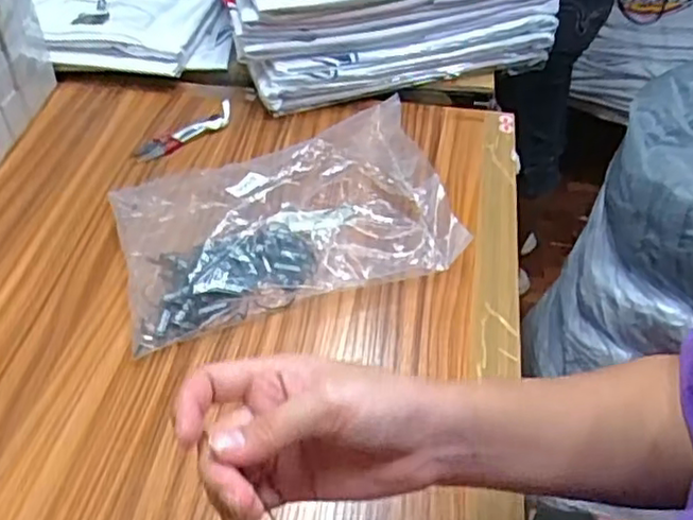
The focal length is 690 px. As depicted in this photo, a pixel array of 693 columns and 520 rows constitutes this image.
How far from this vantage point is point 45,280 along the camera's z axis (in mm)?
588

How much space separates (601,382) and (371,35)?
1.571 ft

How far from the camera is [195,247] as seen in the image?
60.8 centimetres

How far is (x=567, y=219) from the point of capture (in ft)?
6.557

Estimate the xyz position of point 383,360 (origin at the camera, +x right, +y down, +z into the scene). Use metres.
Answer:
(0.028, 0.076, 0.526)

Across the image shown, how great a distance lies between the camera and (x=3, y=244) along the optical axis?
1.986 ft

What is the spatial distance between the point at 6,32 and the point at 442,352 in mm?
556

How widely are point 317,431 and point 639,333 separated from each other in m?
0.713

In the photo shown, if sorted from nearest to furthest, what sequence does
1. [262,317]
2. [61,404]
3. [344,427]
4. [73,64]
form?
[344,427]
[61,404]
[262,317]
[73,64]

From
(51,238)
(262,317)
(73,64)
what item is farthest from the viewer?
(73,64)

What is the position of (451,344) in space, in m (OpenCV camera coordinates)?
(0.082, 0.065, 0.538)

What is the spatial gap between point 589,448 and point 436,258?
24.0 centimetres

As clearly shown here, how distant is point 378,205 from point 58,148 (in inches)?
13.74

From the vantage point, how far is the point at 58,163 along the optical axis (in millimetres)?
696

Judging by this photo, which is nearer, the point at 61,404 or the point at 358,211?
the point at 61,404

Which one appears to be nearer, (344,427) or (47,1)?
(344,427)

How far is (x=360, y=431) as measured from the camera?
0.298 m

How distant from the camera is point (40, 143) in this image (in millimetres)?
707

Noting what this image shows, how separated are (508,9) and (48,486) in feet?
2.091

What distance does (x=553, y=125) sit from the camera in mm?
1443

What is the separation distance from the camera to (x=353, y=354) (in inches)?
21.11

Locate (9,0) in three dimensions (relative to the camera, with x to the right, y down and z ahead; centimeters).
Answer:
(-34.0, -26.2, 69.4)

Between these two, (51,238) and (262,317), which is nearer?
(262,317)
